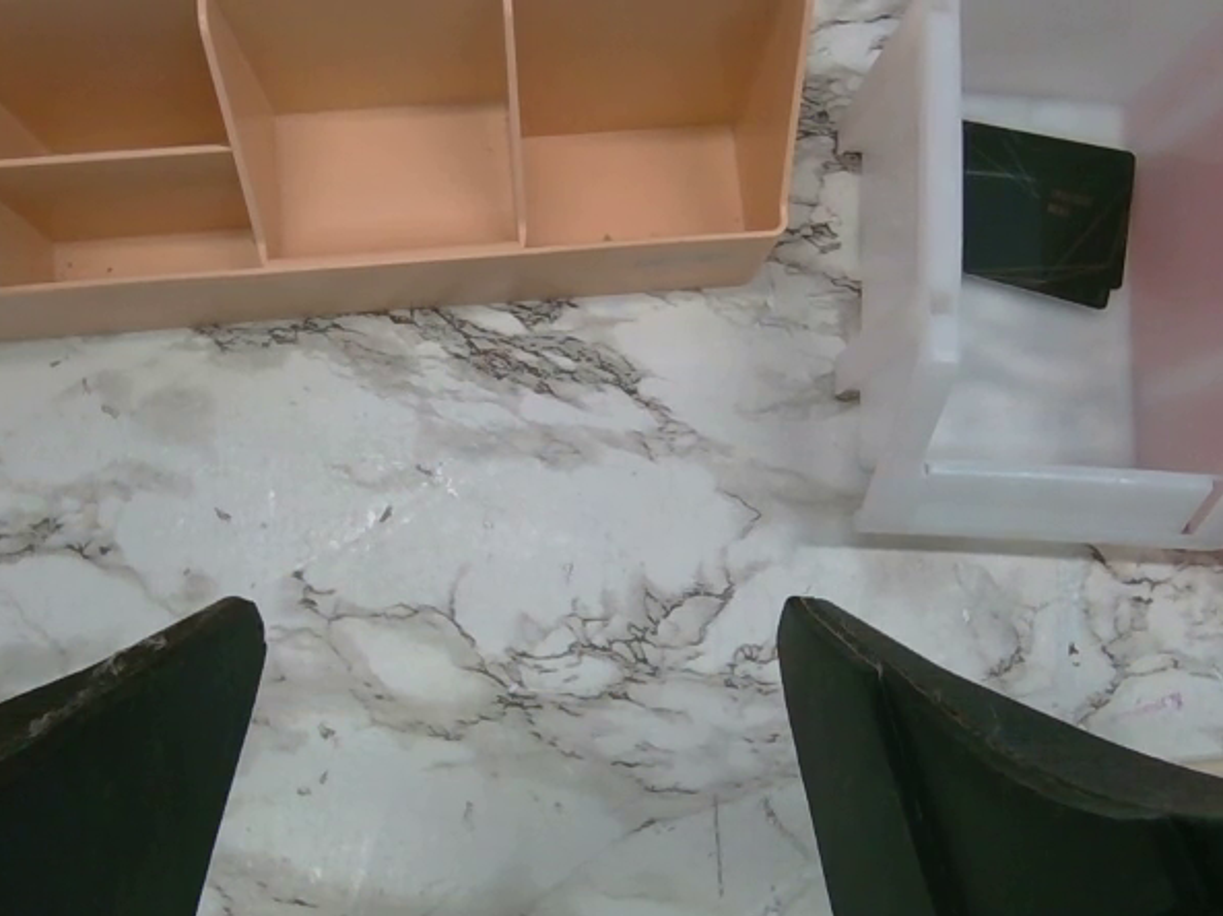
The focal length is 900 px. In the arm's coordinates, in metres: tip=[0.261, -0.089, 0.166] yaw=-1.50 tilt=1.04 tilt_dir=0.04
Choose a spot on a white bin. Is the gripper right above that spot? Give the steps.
White bin: at (1071, 423)
Going straight down, the gripper lands at: (523, 637)
Gap right in the picture ≈ 0.194 m
Gap up in the picture ≈ 0.073 m
Picture right, in the arm's axes = (cos(yaw), sin(yaw)) = (cos(-1.50), sin(-1.50)) = (0.071, -0.997)
Picture up, in the arm's axes = (-sin(yaw), cos(yaw)) = (0.997, 0.071)
Move = gap right × picture right + gap up × picture up = 0.194 × (0.071, -0.997) + 0.073 × (0.997, 0.071) = (0.087, -0.188) m
New position = tip + move = (0.261, -0.089) + (0.087, -0.188) = (0.348, -0.277) m
Distance to move = √(0.087² + (-0.188)²) = 0.207 m
Lined up (within 0.02 m)? 0.207 ≥ 0.02, so no
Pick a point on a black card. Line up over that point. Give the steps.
Black card: at (1048, 184)
Going straight down, the gripper lands at: (523, 637)
Gap right in the picture ≈ 0.189 m
Gap up in the picture ≈ 0.160 m
Picture right, in the arm's axes = (cos(yaw), sin(yaw)) = (cos(-1.50), sin(-1.50)) = (0.071, -0.997)
Picture up, in the arm's axes = (-sin(yaw), cos(yaw)) = (0.997, 0.071)
Move = gap right × picture right + gap up × picture up = 0.189 × (0.071, -0.997) + 0.160 × (0.997, 0.071) = (0.173, -0.177) m
New position = tip + move = (0.261, -0.089) + (0.173, -0.177) = (0.434, -0.266) m
Distance to move = √(0.173² + (-0.177)²) = 0.248 m
Already lined up (within 0.02 m)? 0.248 ≥ 0.02, so no
